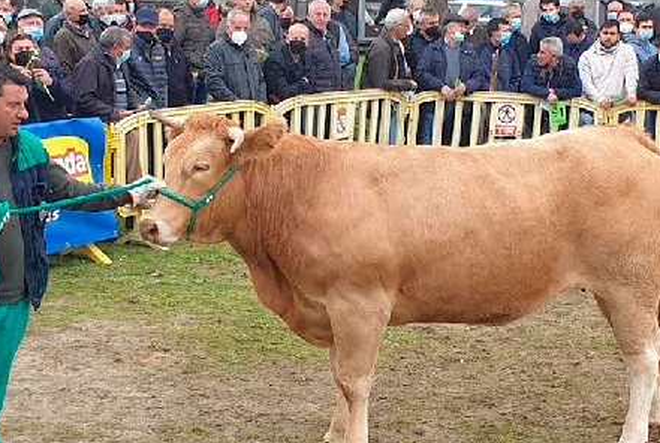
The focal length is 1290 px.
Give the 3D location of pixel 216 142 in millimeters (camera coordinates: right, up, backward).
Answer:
(-573, 396, -6461)

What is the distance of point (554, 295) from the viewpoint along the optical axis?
6.92 m

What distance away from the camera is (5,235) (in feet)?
18.6

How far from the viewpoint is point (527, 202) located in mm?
6722

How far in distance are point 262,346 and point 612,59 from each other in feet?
24.2

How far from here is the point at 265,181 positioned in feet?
21.8

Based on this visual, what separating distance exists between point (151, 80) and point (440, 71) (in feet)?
12.8

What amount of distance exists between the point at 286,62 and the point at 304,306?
766 centimetres

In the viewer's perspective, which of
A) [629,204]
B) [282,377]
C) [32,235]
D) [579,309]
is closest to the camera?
[32,235]

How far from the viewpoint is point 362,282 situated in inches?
256

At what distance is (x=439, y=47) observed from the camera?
1513cm

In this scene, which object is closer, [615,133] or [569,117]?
[615,133]

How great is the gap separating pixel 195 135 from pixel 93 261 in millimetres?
5085

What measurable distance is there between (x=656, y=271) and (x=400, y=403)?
5.63 ft

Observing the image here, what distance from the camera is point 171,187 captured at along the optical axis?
253 inches

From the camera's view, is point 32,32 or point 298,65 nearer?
point 32,32

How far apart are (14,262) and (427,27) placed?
10858mm

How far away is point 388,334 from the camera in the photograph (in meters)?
9.11

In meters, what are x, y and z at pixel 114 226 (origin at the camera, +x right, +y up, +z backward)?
(-1.95, -0.05, -11.57)

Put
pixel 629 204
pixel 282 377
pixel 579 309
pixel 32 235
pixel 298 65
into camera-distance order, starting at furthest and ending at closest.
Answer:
pixel 298 65
pixel 579 309
pixel 282 377
pixel 629 204
pixel 32 235

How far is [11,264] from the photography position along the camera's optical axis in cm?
570

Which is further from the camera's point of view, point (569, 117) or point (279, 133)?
point (569, 117)

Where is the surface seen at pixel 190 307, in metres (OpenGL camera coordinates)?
(-1.06, -0.65, -9.74)
